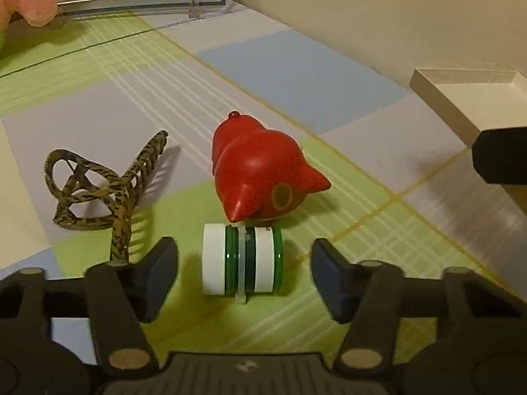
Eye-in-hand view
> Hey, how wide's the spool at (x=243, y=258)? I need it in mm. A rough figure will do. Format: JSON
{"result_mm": 32}
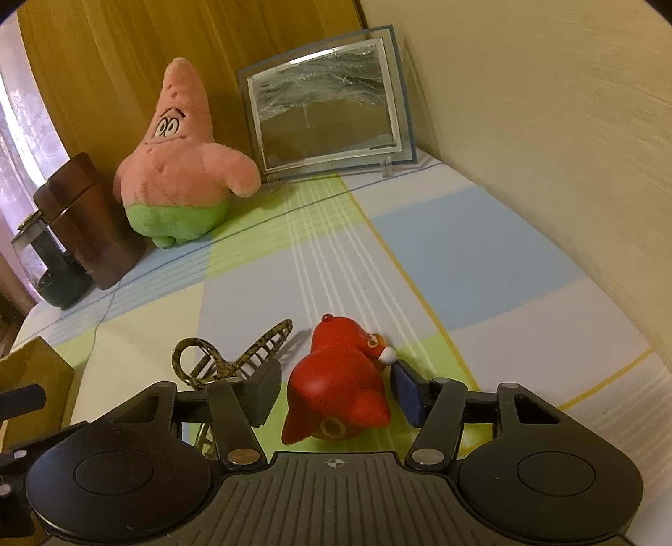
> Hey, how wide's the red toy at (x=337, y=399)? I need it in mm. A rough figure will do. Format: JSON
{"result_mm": 39}
